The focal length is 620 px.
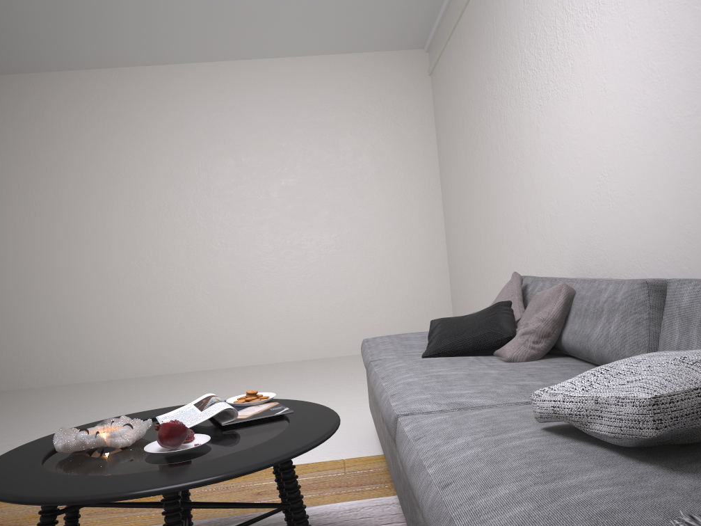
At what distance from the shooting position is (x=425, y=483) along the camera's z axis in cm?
126

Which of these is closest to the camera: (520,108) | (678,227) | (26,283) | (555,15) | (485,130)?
(678,227)

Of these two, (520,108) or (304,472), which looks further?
(520,108)

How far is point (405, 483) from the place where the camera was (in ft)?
5.45

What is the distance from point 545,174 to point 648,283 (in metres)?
1.79

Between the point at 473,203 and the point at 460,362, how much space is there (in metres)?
3.03

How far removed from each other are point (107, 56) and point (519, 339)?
17.7ft

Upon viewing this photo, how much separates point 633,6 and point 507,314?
53.6 inches

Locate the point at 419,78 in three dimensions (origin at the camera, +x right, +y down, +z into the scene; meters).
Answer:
(0.74, -2.00, 6.64)

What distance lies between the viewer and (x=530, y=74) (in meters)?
3.62

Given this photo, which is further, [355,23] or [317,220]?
[317,220]

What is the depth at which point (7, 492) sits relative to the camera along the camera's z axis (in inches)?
54.3

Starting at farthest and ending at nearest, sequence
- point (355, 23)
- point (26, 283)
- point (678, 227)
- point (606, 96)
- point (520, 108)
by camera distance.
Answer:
point (26, 283), point (355, 23), point (520, 108), point (606, 96), point (678, 227)

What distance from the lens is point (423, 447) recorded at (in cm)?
145

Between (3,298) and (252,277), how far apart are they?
98.6 inches

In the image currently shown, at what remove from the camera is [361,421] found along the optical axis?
141 inches

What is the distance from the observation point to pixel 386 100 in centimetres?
661

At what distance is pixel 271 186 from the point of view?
6546 mm

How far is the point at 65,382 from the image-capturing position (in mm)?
6422

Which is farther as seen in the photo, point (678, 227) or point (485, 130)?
point (485, 130)

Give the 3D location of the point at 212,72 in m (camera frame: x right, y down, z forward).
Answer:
(-1.45, -2.00, 6.55)

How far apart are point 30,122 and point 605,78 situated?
5833mm

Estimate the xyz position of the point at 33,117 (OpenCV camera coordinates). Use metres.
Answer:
(-3.25, -1.50, 6.47)
